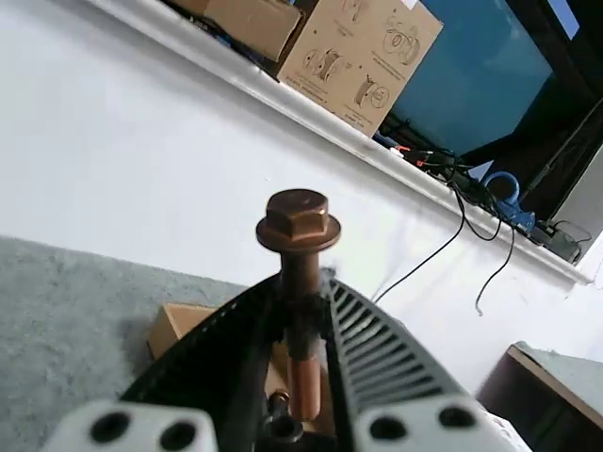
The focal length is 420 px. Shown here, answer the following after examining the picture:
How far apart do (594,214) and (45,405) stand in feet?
3.913

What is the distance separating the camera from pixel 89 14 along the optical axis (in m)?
0.373

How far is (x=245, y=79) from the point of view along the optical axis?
1.458ft

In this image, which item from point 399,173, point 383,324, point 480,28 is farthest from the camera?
point 480,28

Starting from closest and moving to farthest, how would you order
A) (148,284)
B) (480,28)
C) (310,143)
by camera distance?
1. (148,284)
2. (310,143)
3. (480,28)

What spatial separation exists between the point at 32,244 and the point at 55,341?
149mm

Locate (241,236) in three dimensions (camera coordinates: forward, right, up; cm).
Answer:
(57.3, -8.1, -1.3)

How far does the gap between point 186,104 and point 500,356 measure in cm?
100.5

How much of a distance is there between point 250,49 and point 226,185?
167mm

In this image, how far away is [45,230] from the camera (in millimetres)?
445

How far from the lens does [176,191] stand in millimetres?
495

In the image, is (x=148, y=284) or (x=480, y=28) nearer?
(x=148, y=284)

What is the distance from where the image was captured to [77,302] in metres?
0.394

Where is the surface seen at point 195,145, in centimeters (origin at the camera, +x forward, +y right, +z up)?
(47.9, -12.0, 9.2)

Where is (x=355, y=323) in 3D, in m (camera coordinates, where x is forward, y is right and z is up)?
(0.109, 0.014, -0.025)

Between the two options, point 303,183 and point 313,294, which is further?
point 303,183

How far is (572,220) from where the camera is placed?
41.46 inches

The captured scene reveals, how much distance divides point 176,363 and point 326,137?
470mm

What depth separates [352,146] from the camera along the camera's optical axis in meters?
0.560

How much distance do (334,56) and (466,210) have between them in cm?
36.6

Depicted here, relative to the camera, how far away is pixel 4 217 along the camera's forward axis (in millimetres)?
420

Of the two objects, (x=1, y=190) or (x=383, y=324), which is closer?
(x=383, y=324)

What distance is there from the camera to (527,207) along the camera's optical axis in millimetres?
1021
